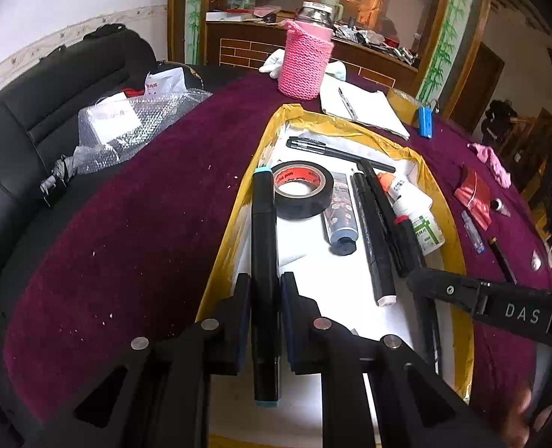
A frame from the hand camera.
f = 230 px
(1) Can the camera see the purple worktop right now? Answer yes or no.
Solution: yes
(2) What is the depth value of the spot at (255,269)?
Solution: 11.9 centimetres
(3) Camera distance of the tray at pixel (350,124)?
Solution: 23.5 centimetres
